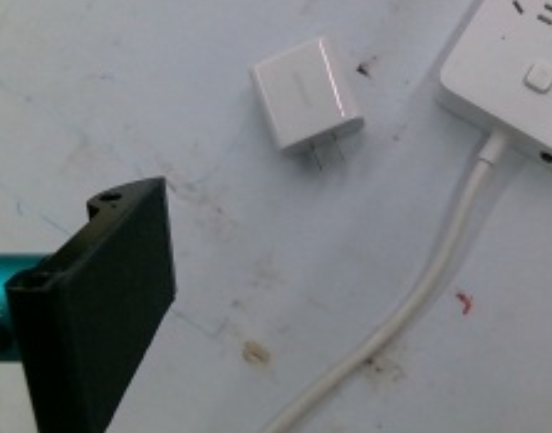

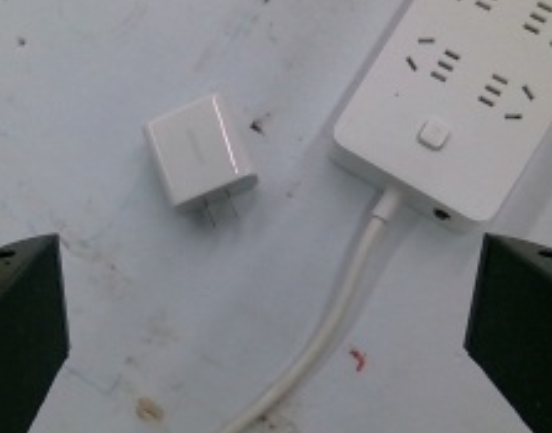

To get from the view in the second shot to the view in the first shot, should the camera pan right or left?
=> left
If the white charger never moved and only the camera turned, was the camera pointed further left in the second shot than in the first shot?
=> no
